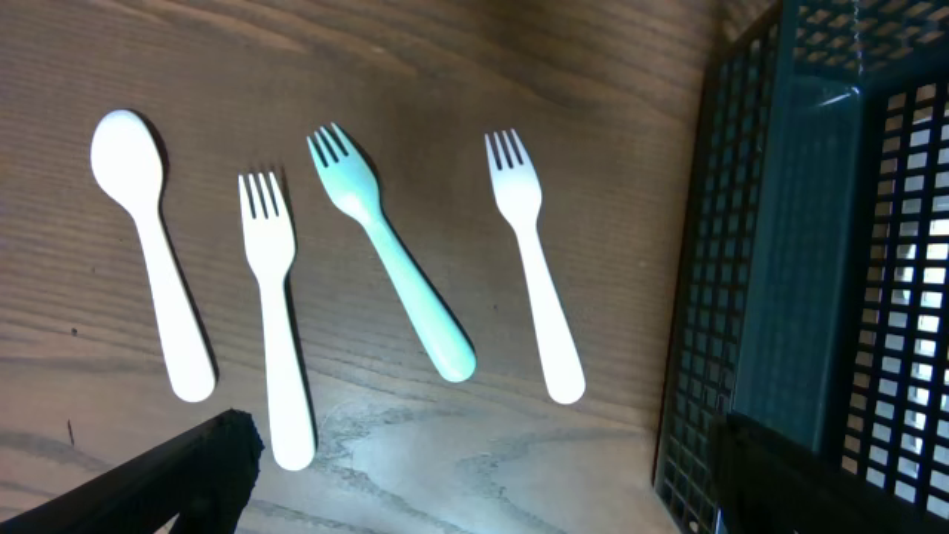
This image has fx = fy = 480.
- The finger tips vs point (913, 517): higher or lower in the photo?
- higher
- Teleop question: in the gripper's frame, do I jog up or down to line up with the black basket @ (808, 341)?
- down
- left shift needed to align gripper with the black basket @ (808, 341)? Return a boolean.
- false
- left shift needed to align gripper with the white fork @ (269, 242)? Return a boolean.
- true
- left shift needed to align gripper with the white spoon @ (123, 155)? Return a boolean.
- true
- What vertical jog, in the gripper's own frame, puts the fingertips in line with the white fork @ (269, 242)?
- 3.0 cm down
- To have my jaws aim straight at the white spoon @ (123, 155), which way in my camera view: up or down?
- up
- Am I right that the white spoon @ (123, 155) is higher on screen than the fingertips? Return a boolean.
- true
